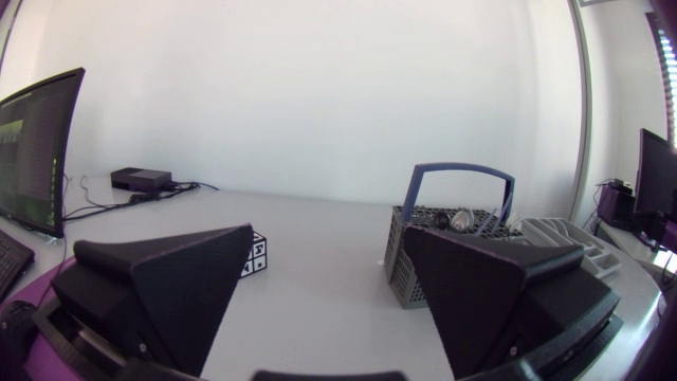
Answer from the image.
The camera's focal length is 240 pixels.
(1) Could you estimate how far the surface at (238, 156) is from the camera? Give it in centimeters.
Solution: Maybe 78.7 centimeters.
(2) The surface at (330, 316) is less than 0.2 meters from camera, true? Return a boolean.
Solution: false
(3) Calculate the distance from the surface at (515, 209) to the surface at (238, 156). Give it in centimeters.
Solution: Close to 120.5 centimeters.
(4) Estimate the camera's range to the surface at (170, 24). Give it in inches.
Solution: 26.6 inches.
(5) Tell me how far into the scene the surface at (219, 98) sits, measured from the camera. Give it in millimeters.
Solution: The depth is 748 millimeters.
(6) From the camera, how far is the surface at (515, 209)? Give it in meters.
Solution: Estimated at 0.859 meters.
